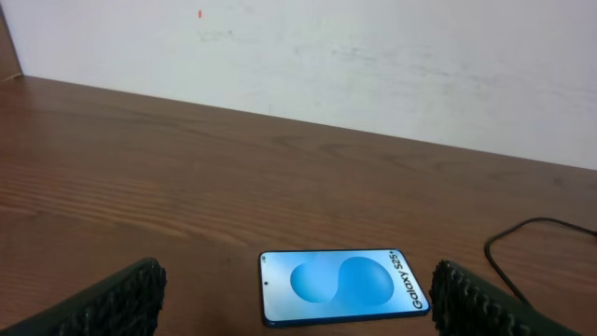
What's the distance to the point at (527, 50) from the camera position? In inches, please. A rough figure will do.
21 in
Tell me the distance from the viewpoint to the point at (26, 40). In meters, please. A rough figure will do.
0.55 m
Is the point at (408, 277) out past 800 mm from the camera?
No
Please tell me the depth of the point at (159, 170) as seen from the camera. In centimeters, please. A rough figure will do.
40 cm
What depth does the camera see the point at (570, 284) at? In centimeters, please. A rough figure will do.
35 cm
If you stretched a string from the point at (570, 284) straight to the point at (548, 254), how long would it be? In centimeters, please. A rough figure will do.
5 cm
